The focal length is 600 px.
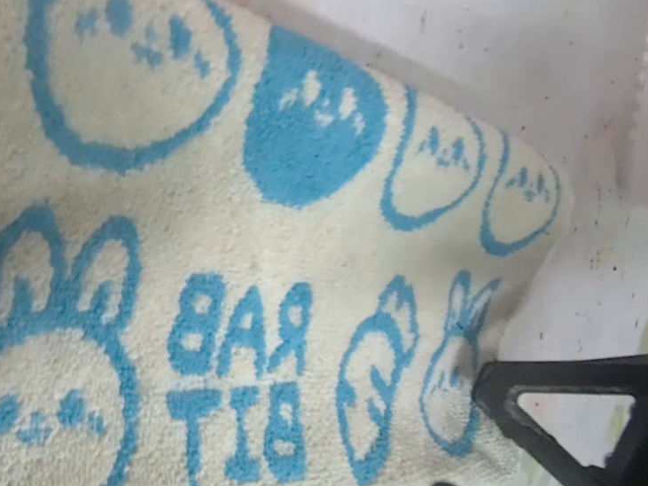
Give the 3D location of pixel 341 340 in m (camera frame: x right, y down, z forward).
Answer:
(0.003, 0.027, 0.193)

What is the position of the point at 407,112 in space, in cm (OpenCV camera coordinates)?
(2.1, -3.4, 17.9)

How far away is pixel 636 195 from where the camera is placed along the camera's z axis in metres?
0.402

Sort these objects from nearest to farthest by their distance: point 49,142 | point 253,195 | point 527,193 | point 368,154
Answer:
point 49,142 → point 253,195 → point 368,154 → point 527,193

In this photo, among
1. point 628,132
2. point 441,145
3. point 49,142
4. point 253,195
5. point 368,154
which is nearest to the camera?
point 49,142

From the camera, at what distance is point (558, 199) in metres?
0.269

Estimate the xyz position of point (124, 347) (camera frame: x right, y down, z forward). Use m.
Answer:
(-0.044, 0.022, 0.127)

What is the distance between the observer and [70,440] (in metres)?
0.120

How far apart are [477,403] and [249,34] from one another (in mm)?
178

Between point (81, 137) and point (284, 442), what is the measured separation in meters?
0.103

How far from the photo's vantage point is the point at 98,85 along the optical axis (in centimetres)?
10.2

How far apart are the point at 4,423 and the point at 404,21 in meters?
0.169

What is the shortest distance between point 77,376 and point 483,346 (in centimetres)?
18.9

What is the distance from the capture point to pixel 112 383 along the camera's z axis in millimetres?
126

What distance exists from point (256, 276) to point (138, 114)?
0.189 ft

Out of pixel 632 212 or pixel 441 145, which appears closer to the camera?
pixel 441 145

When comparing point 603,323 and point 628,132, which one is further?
point 603,323

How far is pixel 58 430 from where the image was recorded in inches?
4.61

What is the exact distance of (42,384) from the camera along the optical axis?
0.112m

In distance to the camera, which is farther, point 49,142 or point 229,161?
point 229,161

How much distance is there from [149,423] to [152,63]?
0.250ft

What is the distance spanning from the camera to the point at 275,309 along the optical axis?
0.543 feet

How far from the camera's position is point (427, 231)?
0.215m
